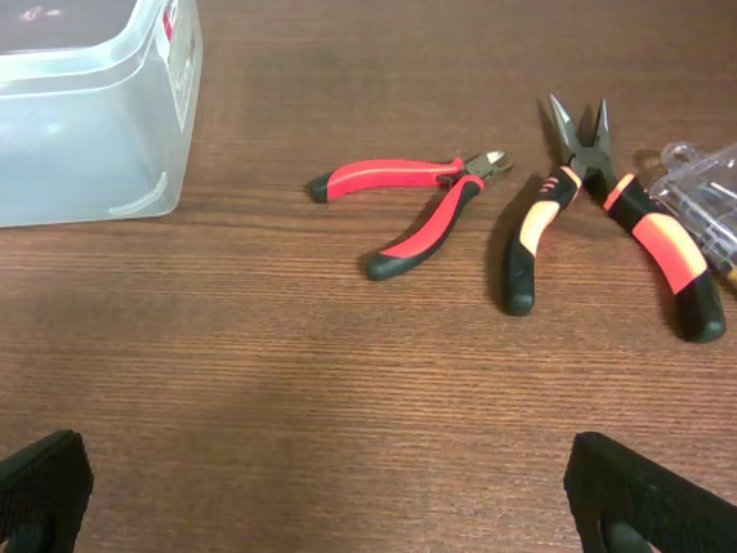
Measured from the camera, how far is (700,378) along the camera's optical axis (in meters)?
0.221

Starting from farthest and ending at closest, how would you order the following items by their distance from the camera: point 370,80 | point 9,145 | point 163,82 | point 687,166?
point 370,80 > point 687,166 > point 163,82 > point 9,145

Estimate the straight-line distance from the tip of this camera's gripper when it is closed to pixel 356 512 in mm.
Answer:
103

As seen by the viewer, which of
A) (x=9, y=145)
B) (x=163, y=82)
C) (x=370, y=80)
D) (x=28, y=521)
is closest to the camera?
(x=28, y=521)

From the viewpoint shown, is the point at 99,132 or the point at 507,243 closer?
the point at 99,132

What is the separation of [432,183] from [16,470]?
9.31 inches

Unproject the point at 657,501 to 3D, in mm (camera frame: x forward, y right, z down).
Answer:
(73, 40, 31)

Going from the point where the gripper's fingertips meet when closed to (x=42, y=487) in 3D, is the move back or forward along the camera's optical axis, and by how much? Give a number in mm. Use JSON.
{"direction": "back", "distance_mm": 18}

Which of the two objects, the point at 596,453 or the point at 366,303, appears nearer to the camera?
the point at 596,453

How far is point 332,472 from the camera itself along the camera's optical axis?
0.625 feet

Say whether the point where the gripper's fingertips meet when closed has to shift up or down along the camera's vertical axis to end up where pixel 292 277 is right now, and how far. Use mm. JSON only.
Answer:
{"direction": "up", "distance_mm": 34}

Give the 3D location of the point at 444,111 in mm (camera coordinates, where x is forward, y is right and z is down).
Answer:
(315, 47, -103)

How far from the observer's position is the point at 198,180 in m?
0.273

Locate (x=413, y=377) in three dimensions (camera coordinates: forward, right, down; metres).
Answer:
(0.214, 0.019, 0.043)

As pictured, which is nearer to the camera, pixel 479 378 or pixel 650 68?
pixel 479 378

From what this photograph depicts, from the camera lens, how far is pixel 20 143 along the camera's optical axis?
199 mm

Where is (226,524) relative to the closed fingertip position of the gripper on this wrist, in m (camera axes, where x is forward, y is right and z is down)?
(0.083, -0.044, 0.056)

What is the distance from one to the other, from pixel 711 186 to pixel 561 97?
102mm

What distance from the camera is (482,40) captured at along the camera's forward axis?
363 mm

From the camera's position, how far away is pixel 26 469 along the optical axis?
0.237 feet

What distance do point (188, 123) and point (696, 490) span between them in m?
0.279

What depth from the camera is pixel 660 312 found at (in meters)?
0.239

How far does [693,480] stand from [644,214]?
0.122 metres

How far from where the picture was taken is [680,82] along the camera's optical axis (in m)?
0.341

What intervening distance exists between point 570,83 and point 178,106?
24.8 cm

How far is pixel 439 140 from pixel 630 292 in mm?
132

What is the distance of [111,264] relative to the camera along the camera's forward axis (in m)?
0.239
